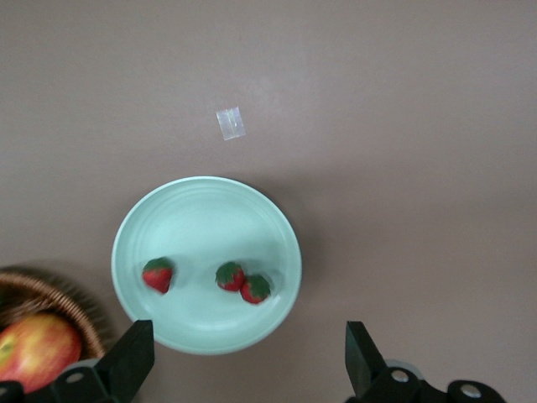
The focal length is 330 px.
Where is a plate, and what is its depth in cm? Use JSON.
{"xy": [205, 217], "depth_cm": 35.5}
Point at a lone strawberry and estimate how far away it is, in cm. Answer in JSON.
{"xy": [158, 274], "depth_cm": 33.8}
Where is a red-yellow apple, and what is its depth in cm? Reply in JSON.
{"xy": [39, 351], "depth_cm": 30.4}
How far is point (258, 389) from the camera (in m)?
0.402
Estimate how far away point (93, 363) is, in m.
0.117
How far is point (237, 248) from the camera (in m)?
0.363
